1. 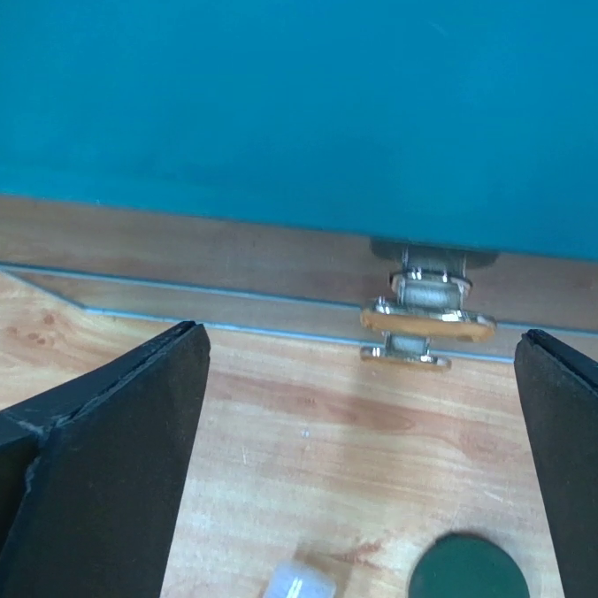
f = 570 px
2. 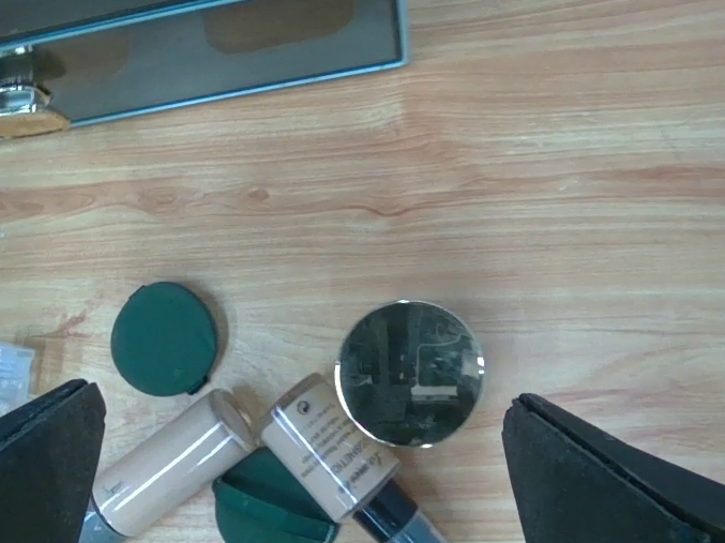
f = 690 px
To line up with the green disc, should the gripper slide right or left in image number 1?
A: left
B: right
B: right

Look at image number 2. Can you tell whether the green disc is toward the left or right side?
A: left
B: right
A: left

